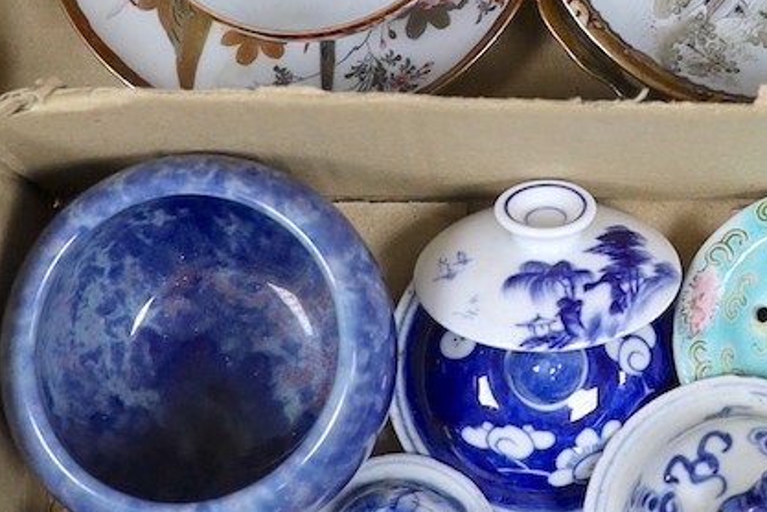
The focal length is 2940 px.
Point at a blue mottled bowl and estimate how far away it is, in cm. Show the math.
Position in the image: (197, 350)
Edge pixels: (54, 494), (335, 212)
Size in the image = √((335 - 54)² + (494 - 212)²) = 398 px
Physical size ≈ 10.2 cm
Distance from the camera = focal length × physical size / size in the image = 2940 × 10.2 / 398 = 75.3 cm
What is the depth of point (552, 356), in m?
0.77
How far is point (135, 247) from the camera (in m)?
0.76
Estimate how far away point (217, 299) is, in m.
0.77
